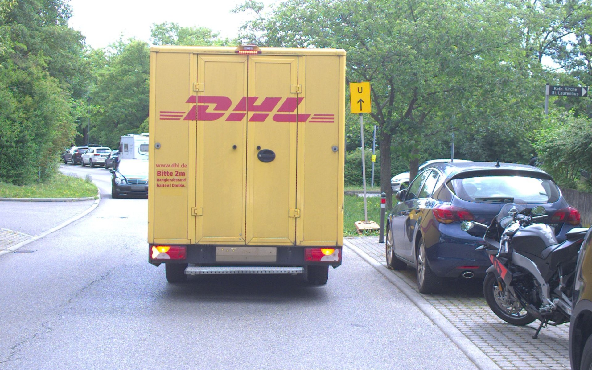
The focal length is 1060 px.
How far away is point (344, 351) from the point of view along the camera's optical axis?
842 cm

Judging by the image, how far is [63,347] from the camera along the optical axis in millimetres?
8596

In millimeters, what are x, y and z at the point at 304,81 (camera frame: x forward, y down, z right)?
(10917, -1020, 104)

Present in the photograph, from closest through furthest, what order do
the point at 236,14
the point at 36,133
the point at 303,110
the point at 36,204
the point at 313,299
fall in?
the point at 303,110 < the point at 313,299 < the point at 236,14 < the point at 36,204 < the point at 36,133

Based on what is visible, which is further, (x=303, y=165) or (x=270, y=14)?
(x=270, y=14)

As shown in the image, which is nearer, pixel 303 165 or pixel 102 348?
pixel 102 348

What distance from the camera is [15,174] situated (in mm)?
36070

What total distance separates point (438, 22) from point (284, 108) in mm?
12660

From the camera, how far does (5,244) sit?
17658mm

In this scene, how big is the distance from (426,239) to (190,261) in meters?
2.83

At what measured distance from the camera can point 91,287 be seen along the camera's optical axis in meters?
12.5

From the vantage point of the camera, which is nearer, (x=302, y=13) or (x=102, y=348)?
(x=102, y=348)

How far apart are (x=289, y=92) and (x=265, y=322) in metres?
2.45

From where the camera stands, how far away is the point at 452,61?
941 inches

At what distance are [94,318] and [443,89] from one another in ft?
57.3

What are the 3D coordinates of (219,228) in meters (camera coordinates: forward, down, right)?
(10.96, 0.49, -0.78)

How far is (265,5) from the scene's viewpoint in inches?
1051

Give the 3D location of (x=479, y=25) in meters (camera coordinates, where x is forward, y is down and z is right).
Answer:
(23.77, -3.48, 4.18)

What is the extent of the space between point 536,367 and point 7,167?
30055 mm

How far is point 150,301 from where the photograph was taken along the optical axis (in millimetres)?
11226

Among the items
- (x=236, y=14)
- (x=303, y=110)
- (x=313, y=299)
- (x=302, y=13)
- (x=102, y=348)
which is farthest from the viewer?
(x=236, y=14)

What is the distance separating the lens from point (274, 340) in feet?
29.4

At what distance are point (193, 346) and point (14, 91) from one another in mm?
28113
